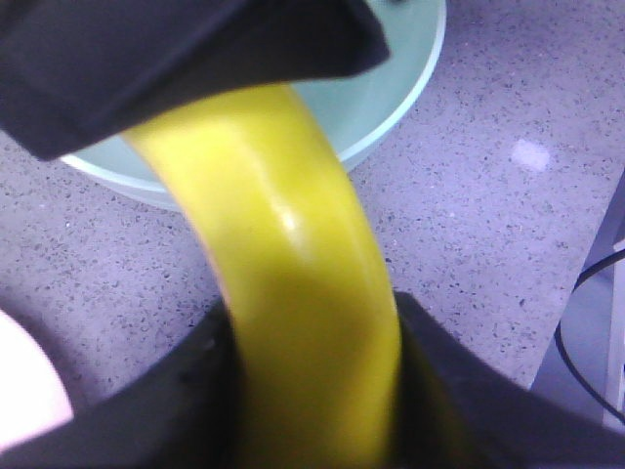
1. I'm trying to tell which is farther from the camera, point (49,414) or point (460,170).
Point (460,170)
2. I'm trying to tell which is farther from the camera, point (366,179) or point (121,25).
Point (366,179)
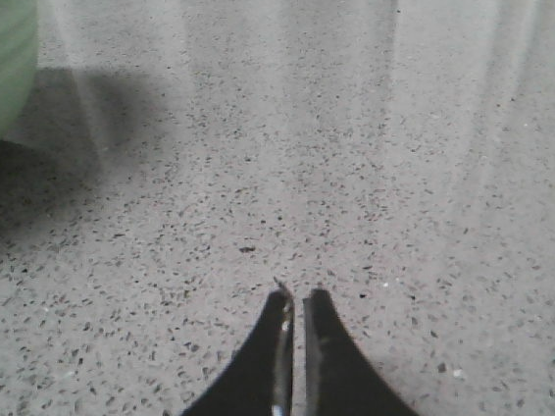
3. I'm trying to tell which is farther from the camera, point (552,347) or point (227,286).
Point (227,286)
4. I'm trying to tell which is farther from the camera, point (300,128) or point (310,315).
Point (300,128)
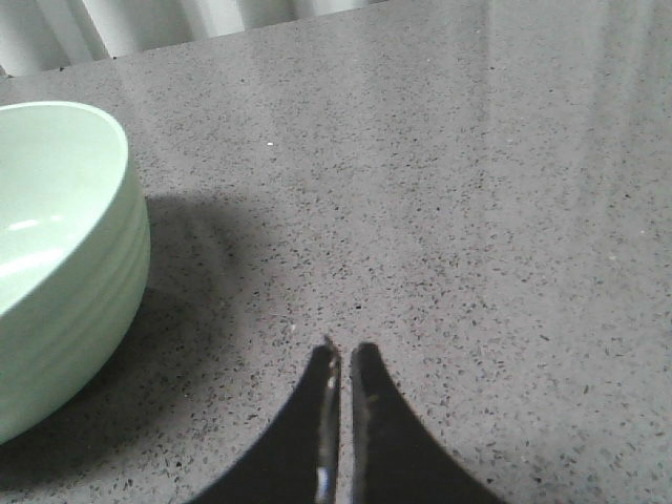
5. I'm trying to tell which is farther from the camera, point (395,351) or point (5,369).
Point (395,351)
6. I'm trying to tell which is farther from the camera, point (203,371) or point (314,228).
Point (314,228)
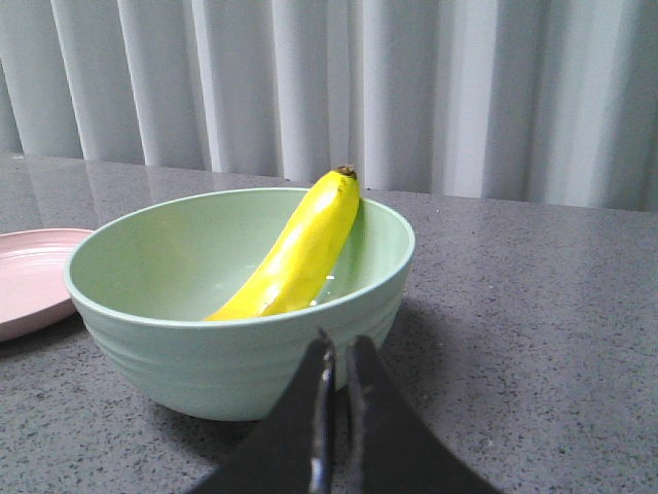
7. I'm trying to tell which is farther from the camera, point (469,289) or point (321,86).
Point (321,86)
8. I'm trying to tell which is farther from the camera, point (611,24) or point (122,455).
Point (611,24)
